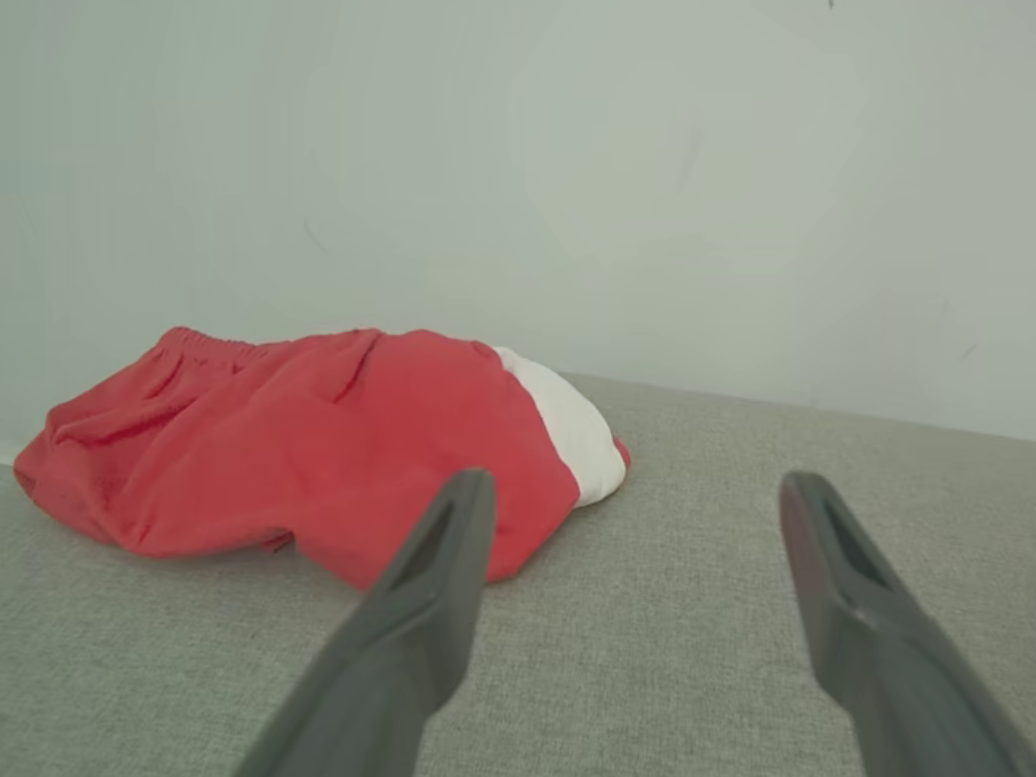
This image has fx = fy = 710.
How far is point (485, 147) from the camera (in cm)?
57.5
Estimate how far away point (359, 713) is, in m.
0.070
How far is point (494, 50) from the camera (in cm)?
54.1
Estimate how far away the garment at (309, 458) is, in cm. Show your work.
Real size ~ 26.9 cm
Edge pixels: (18, 458), (626, 458)
Apparent size = 626 - 18 = 608 px
Distance from the camera = focal length * real size / apparent size = 710 * 26.9 / 608 = 31.4 cm
